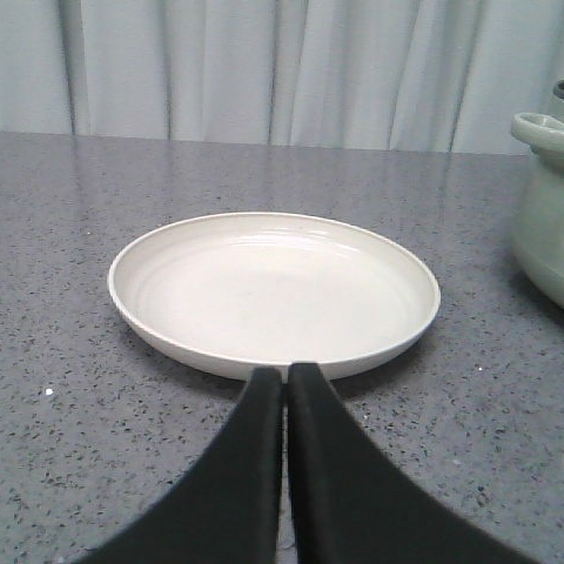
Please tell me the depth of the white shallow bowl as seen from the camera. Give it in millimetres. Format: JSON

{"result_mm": 367}

